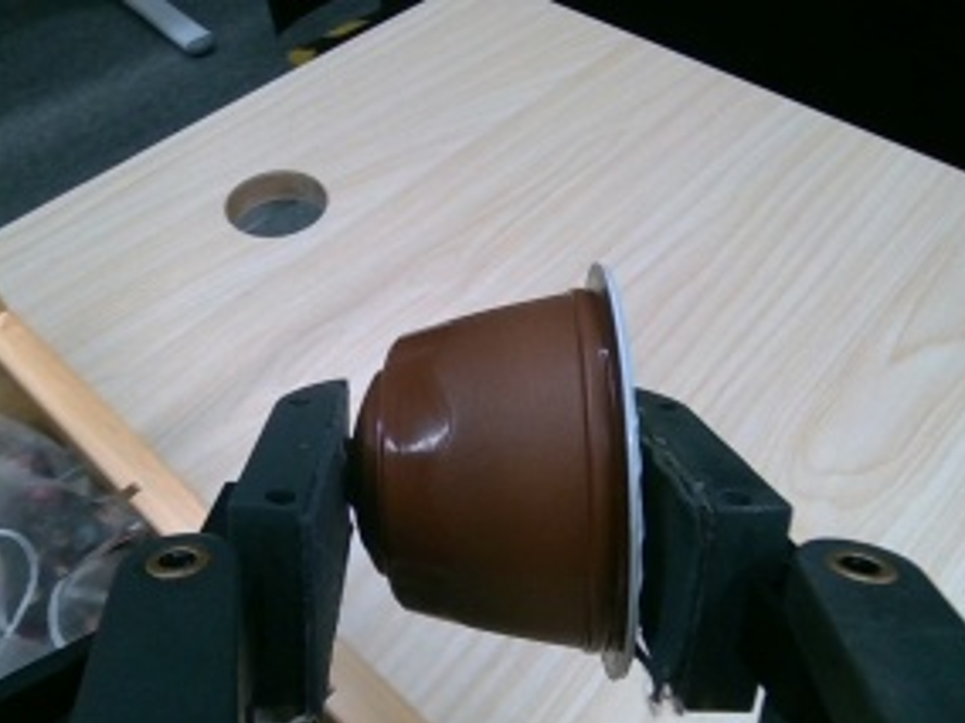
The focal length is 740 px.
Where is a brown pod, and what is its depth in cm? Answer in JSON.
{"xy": [490, 453], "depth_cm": 8.4}
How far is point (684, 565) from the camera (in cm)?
7.6
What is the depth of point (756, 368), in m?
0.30
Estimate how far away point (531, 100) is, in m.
0.41
